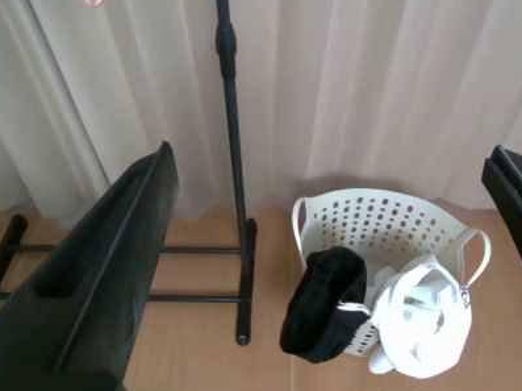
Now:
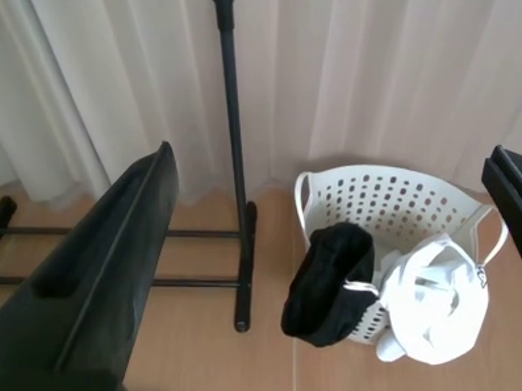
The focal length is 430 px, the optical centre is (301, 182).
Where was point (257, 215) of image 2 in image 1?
[256, 231]
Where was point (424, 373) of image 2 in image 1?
[412, 385]
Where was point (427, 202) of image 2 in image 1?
[418, 222]
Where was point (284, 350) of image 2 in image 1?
[283, 363]
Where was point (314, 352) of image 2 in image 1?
[311, 365]
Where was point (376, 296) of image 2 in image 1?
[368, 316]
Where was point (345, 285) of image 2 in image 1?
[338, 306]
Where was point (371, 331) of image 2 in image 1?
[364, 345]
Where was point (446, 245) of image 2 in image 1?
[432, 268]
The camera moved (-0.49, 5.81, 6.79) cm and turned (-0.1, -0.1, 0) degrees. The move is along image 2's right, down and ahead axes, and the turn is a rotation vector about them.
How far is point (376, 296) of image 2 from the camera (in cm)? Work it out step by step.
In image 1: (368, 316)
Lens distortion: small
Corrected for the turn = (368, 316) rotated by (0.1, 0.1, 0) degrees = (369, 315)
Parallax in y = 315 − 296 = 19 px
Pixels from centre = 315 − 182 = 133 px
Depth = (focal length × move down − pixels from centre × move ahead) ÷ parallax = (430 × 5.81 − 133 × 6.79) ÷ 19 = (2498.3 − 903.07) ÷ 19 = 1595.23 ÷ 19 = 84.0 cm
